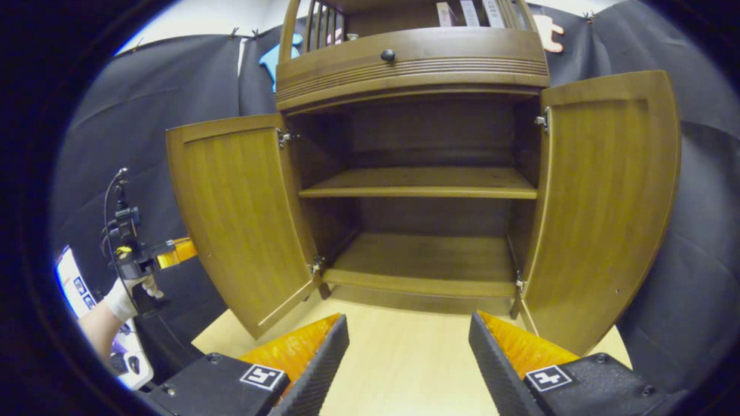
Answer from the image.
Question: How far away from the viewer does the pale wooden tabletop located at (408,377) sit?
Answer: 39.0cm

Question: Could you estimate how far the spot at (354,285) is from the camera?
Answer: 57.8cm

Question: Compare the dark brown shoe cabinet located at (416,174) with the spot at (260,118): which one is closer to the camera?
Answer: the spot at (260,118)

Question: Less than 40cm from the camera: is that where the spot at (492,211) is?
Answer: no

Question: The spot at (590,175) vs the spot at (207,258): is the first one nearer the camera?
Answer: yes

